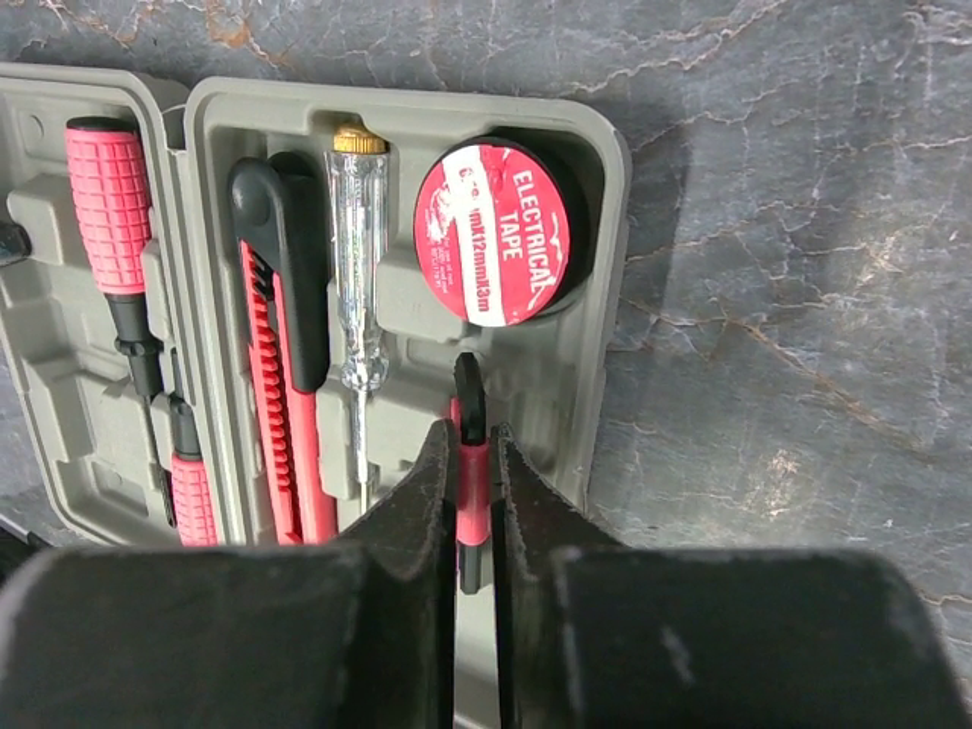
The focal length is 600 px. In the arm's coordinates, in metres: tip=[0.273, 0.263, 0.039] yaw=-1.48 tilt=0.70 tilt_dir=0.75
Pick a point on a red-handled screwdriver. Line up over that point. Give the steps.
Red-handled screwdriver: at (110, 198)
Spot straight below the gripper: (502, 412)
Error right in the image ≈ -0.126 m
Error up in the image ≈ 0.056 m
Image right, in the arm's axes = (cos(yaw), sin(yaw)) = (cos(-1.48), sin(-1.48)) = (0.091, -0.996)
Image up, in the arm's axes = (-sin(yaw), cos(yaw)) = (0.996, 0.091)
Move = error right × image right + error up × image up = -0.126 × (0.091, -0.996) + 0.056 × (0.996, 0.091) = (0.044, 0.131) m
Target = tip + move = (0.273, 0.263) + (0.044, 0.131) = (0.317, 0.394) m
Distance to move = √(0.044² + 0.131²) = 0.138 m
Lined up before moving (within 0.02 m)? 0.138 ≥ 0.02, so no
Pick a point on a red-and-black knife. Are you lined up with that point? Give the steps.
Red-and-black knife: at (281, 350)
Spot straight below the gripper: (502, 412)
Error right in the image ≈ -0.067 m
Error up in the image ≈ 0.012 m
Image right, in the arm's axes = (cos(yaw), sin(yaw)) = (cos(-1.48), sin(-1.48)) = (0.091, -0.996)
Image up, in the arm's axes = (-sin(yaw), cos(yaw)) = (0.996, 0.091)
Move = error right × image right + error up × image up = -0.067 × (0.091, -0.996) + 0.012 × (0.996, 0.091) = (0.006, 0.068) m
Target = tip + move = (0.273, 0.263) + (0.006, 0.068) = (0.279, 0.331) m
Distance to move = √(0.006² + 0.068²) = 0.068 m
Lined up (within 0.02 m)? 0.068 ≥ 0.02, so no
